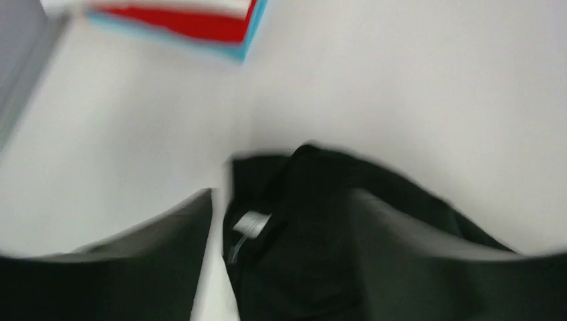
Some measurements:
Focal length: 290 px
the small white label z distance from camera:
0.263 m.
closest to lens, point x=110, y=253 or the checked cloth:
Not in frame.
